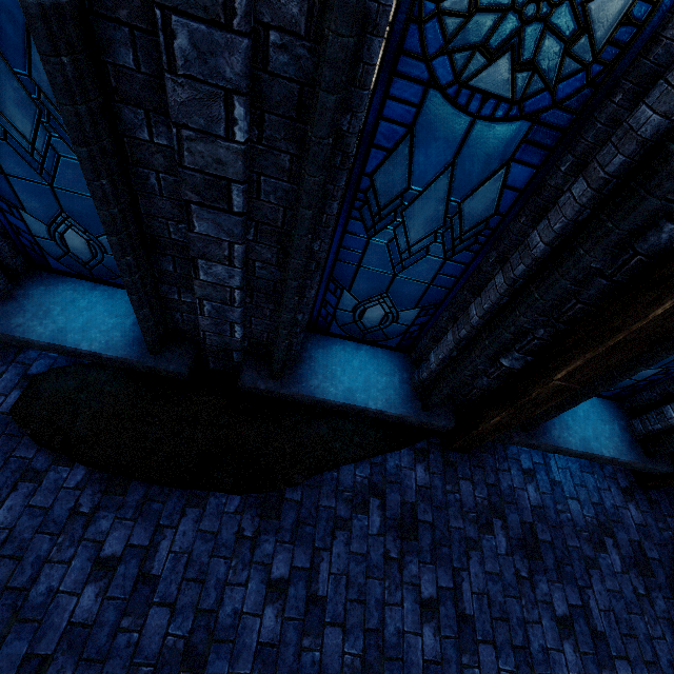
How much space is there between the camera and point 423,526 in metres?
3.71

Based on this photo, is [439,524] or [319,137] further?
[439,524]

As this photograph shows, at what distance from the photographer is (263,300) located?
306 cm

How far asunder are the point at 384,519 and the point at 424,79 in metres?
3.88

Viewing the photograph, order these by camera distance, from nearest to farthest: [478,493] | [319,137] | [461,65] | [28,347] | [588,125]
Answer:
1. [319,137]
2. [461,65]
3. [588,125]
4. [28,347]
5. [478,493]

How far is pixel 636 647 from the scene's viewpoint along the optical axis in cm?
352

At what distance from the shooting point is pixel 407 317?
3.63 metres

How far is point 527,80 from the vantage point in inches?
76.5

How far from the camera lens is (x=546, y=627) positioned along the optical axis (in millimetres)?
3428

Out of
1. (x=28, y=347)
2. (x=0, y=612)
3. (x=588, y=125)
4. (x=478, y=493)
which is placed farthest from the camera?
(x=478, y=493)

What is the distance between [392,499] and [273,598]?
1.51m

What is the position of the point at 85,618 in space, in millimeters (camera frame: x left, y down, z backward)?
(2012, 2256, -2699)

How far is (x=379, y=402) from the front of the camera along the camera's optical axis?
3775 mm

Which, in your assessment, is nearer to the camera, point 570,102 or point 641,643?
point 570,102

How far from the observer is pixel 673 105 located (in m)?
1.60

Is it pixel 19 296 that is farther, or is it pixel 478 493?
pixel 478 493

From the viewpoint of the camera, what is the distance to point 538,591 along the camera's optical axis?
142 inches

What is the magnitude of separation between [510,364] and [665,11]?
252 cm

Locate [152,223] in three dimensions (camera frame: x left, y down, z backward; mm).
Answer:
(1376, -843, -2510)

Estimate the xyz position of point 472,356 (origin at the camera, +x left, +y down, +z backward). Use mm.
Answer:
(-1215, 175, -3025)

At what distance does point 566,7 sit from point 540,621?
196 inches

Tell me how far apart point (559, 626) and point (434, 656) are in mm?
1449

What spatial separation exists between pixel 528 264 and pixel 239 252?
2.11 metres
